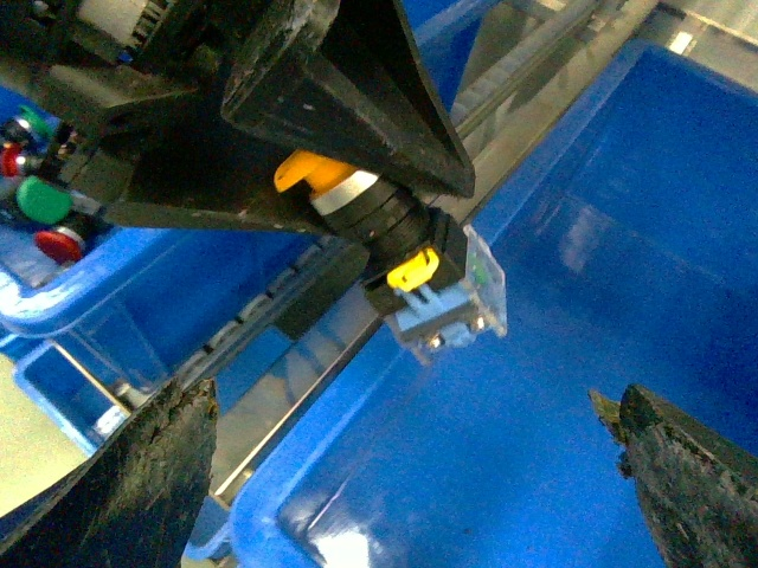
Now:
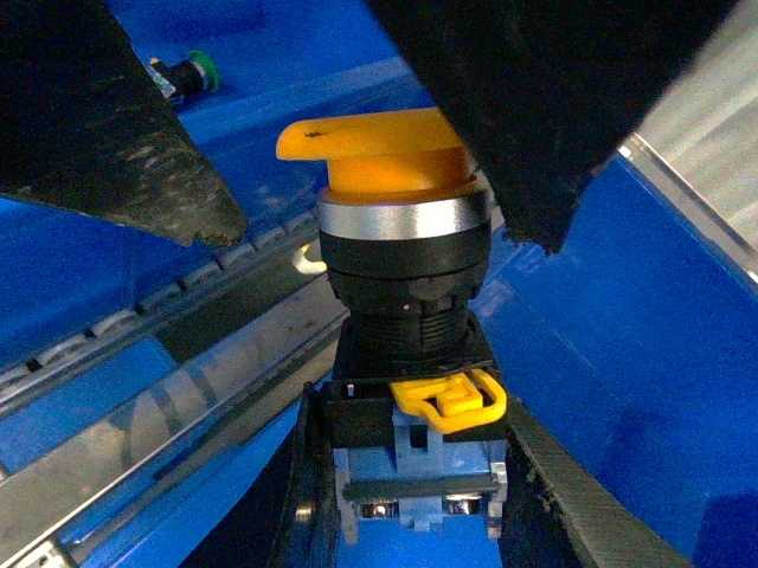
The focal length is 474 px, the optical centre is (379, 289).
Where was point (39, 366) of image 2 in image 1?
[211, 349]
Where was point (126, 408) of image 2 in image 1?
[281, 363]
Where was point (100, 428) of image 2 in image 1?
[267, 380]
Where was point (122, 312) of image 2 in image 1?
[257, 298]
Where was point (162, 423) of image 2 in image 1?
[310, 369]
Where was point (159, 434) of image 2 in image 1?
[310, 377]
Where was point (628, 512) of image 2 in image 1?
on the gripper
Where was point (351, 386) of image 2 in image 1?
on the gripper
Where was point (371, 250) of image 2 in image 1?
moved
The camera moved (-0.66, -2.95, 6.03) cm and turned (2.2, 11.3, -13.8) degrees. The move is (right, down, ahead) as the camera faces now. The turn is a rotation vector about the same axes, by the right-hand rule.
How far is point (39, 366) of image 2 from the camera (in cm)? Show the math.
Match in image 1: (211, 349)
Lens distortion: small
With the camera's turn undone = (211, 349) rotated by (-2.2, -11.3, 13.8) degrees = (83, 316)
Parallax in y = 316 - 366 = -50 px
Pixels from centre = 316 - 289 = 27 px
Depth = (focal length · move down - pixels from centre · move ahead) / parallax = (474 · (-2.95) - 27 · 6.03) / (-50) = (-1398.3 - 162.81) / (-50) = -1561.11 / (-50) = 31.2 cm
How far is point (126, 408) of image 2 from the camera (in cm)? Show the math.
Match in image 1: (281, 363)
Lens distortion: small
With the camera's turn undone = (281, 363) rotated by (-2.2, -11.3, 13.8) degrees = (159, 348)
Parallax in y = 348 - 408 = -60 px
Pixels from centre = 348 - 289 = 59 px
Depth = (focal length · move down - pixels from centre · move ahead) / parallax = (474 · (-2.95) - 59 · 6.03) / (-60) = (-1398.3 - 355.77) / (-60) = -1754.07 / (-60) = 29.2 cm
